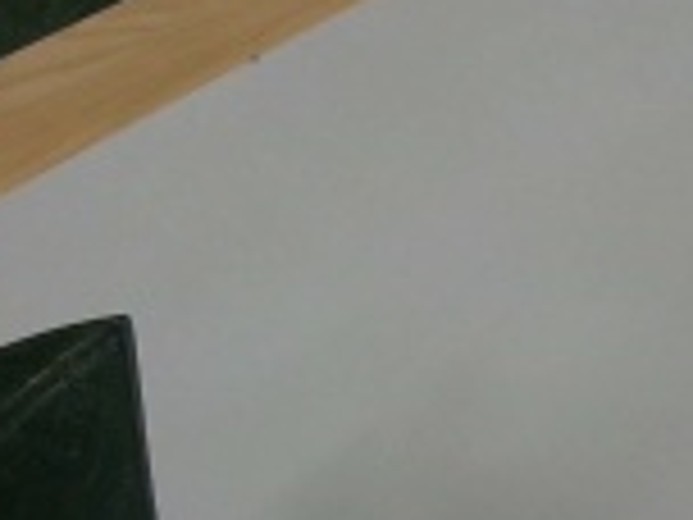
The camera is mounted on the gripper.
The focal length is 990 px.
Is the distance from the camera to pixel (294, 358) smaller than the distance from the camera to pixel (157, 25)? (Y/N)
Y
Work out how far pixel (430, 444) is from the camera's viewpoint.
Relative to the camera, pixel (430, 444) sits at a depth of 0.22 metres.
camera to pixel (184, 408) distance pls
Along the camera's viewing axis, pixel (184, 408) is 0.24 metres out.
